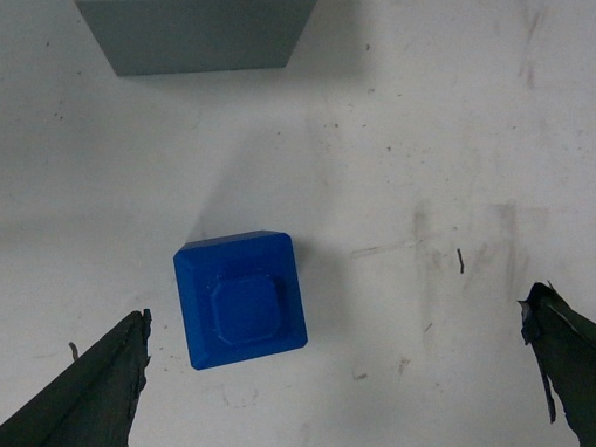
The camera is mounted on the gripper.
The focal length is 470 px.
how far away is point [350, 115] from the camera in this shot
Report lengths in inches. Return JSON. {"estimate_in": 10.3}
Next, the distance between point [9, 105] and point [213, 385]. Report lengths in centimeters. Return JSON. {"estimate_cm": 17.4}
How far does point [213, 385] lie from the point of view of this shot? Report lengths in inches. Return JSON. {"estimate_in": 9.5}
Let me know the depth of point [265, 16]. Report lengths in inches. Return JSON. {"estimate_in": 7.4}
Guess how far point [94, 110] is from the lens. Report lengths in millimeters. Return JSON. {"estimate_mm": 231}
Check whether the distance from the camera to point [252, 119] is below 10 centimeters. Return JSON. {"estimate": false}
